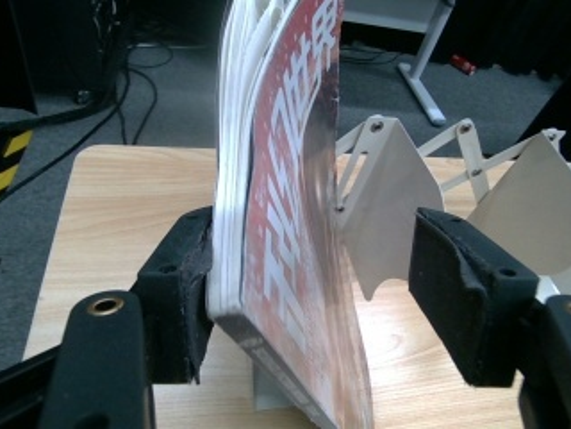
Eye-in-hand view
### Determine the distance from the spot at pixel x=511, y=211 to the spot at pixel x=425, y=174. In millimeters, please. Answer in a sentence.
distance from the spot at pixel x=511, y=211 to the spot at pixel x=425, y=174 is roughly 142 mm

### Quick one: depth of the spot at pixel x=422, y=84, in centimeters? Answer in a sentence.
The z-distance from the camera to the spot at pixel x=422, y=84 is 188.2 cm.

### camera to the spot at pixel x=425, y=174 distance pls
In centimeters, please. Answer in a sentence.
In camera coordinates, the spot at pixel x=425, y=174 has a depth of 24.7 cm.

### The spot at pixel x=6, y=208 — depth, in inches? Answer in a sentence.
The spot at pixel x=6, y=208 appears at a camera distance of 41.3 in.

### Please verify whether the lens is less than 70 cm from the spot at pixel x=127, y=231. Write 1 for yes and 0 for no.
1

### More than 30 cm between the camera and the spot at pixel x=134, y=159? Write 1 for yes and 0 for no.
1

